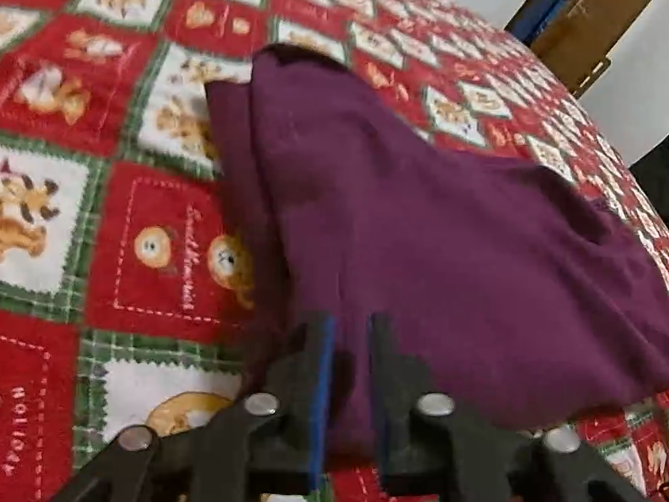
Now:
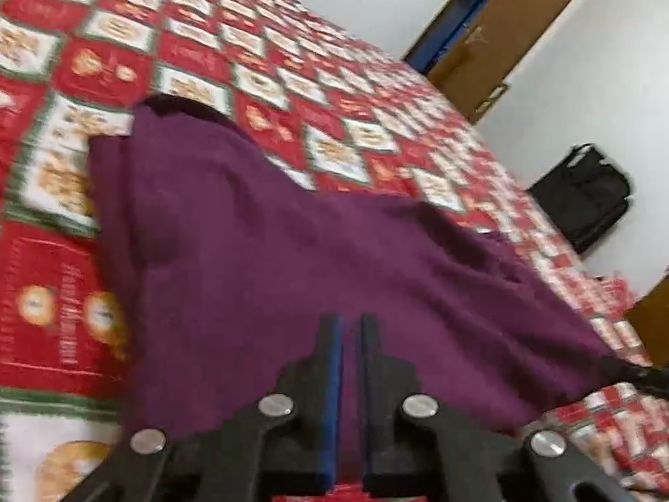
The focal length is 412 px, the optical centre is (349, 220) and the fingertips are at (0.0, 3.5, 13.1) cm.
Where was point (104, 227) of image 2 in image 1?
[227, 170]
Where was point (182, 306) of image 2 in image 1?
[320, 253]
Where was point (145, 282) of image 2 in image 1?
[278, 227]
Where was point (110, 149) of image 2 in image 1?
[232, 95]
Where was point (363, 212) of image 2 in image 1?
[488, 173]
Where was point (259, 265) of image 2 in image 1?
[396, 216]
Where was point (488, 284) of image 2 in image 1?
[600, 258]
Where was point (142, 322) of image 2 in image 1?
[273, 267]
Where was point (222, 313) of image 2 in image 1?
[363, 262]
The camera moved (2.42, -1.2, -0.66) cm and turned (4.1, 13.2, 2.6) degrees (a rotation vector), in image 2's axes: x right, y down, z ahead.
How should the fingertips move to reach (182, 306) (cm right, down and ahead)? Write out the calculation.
Same point in image 1: (320, 253)
Lens distortion: too large to triangulate
Depth by eye ≈ 17.3 cm
Right of the camera ≈ -7.6 cm
Down from the camera ≈ 3.9 cm
From the fingertips = (right, down, depth) - fingertips = (-7.6, 3.9, 17.3) - (0.0, 3.5, 13.1) = (-7.6, 0.4, 4.2) cm
Would closing now pinch that exact spot? no
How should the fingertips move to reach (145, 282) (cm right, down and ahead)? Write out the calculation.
Same point in image 1: (278, 227)
Lens distortion: too large to triangulate
Depth by eye ≈ 17.5 cm
Right of the camera ≈ -9.6 cm
Down from the camera ≈ 2.9 cm
From the fingertips = (right, down, depth) - fingertips = (-9.6, 2.9, 17.5) - (0.0, 3.5, 13.1) = (-9.6, -0.6, 4.4) cm
Would closing now pinch that exact spot? no
